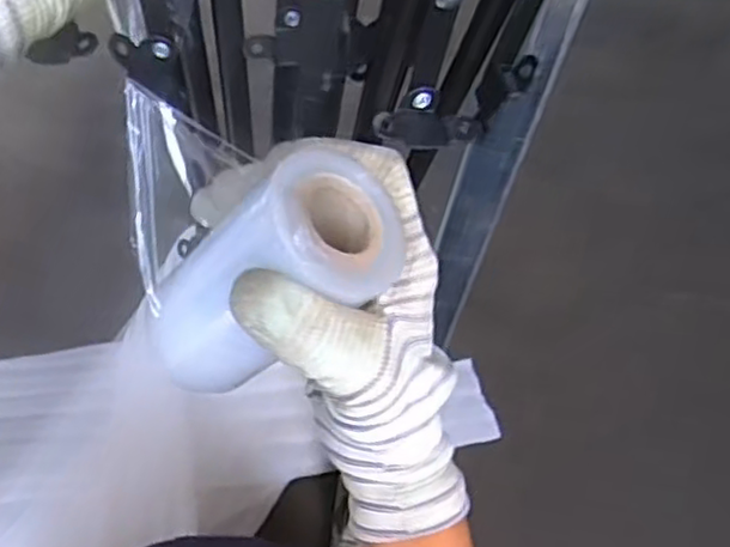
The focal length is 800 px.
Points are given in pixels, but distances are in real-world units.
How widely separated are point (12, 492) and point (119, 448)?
13.5 cm

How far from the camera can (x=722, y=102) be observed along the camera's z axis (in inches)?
57.91

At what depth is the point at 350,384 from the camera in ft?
0.860

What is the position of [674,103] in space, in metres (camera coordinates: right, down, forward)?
(0.506, -0.281, 1.461)

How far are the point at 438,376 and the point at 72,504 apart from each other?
27.62 inches

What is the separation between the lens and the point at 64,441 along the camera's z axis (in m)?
0.899

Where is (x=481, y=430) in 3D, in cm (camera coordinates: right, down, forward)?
(13.4, 18.9, 98.1)

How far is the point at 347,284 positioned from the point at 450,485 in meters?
0.094

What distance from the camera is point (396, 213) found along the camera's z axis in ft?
0.935

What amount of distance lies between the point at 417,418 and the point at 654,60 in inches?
54.06

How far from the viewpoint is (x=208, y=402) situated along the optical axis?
2.796 ft

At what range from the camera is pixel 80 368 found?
3.135 ft

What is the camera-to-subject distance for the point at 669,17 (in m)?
1.552

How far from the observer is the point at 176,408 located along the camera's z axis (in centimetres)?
87.3

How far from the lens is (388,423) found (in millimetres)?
276

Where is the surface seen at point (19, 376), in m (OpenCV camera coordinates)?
(-0.437, 0.130, 0.952)
